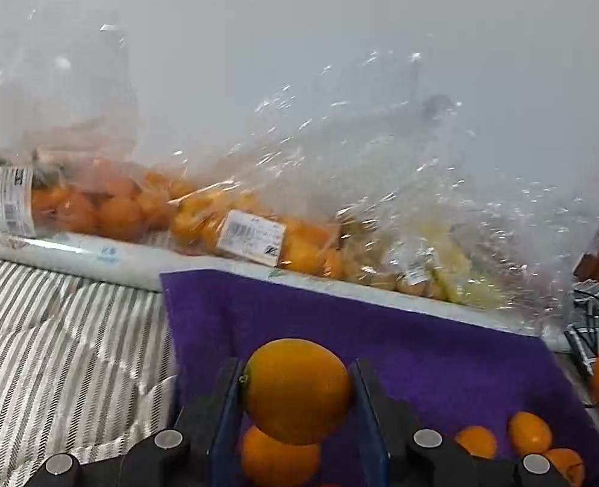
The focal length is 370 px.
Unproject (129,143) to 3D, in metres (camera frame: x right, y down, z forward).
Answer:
(-0.162, -0.099, 0.321)

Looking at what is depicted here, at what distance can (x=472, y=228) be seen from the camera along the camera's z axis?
36.8 cm

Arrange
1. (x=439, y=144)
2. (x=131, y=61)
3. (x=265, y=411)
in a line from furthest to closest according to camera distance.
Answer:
(x=439, y=144)
(x=131, y=61)
(x=265, y=411)

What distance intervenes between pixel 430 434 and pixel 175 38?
372mm

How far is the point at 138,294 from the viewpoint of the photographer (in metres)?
0.263

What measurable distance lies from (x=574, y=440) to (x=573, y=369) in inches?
6.56

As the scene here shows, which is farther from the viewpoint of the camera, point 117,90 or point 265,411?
point 117,90

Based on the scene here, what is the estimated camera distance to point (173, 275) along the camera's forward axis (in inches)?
9.04

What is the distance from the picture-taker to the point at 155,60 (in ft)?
1.035

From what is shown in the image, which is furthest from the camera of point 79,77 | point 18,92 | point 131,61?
point 131,61

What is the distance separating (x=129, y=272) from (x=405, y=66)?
27.8cm

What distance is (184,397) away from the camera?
0.549 feet

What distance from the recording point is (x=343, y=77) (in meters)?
0.303

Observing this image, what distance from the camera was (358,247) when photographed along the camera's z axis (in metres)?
0.356

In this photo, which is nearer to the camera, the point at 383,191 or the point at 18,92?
the point at 18,92

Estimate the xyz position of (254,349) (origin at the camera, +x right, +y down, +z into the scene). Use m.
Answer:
(-0.030, 0.071, 0.241)

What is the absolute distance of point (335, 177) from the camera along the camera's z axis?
14.05 inches

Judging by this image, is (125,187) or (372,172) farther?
(372,172)

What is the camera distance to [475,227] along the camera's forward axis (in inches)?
14.51

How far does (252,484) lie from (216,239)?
0.213 m

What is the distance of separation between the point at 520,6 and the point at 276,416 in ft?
1.636

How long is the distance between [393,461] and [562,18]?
55.3cm

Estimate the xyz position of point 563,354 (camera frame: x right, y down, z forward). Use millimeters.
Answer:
(336, 132, 366)
